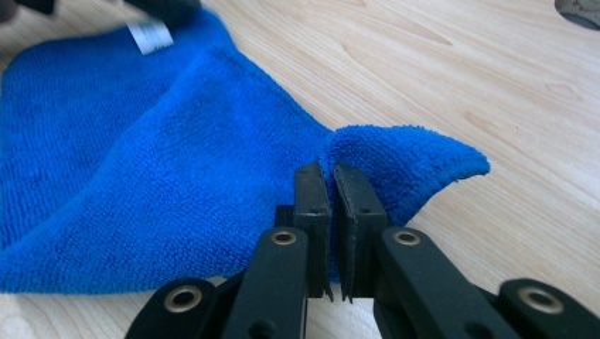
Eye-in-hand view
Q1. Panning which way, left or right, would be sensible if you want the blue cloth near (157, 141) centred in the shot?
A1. left

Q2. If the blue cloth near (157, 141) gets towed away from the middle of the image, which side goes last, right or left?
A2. right

